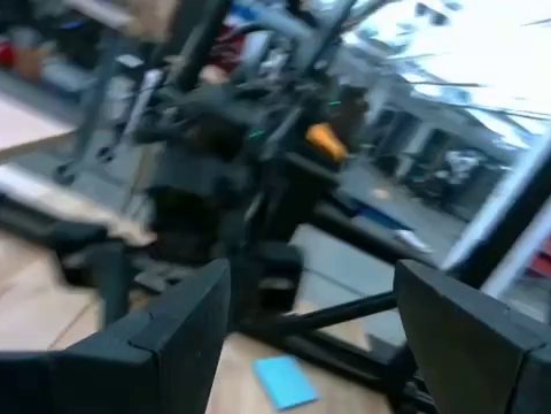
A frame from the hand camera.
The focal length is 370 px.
Question: Is pixel 24,252 in excess of 100 centimetres from the lens?
(A) Yes (B) No
Answer: B

Question: is pixel 189,358 more distant from the lens than pixel 496,258
(A) No (B) Yes
Answer: A

Question: need distance pixel 364,43 to pixel 413,73
(A) 299.1 centimetres (B) 626.0 centimetres (C) 68.3 centimetres (D) 142.9 centimetres
Answer: C

Question: Find the distance between pixel 289,237 and the camera.
(A) 704.9 centimetres (B) 179.6 centimetres (C) 90.7 centimetres (D) 355.8 centimetres
Answer: C

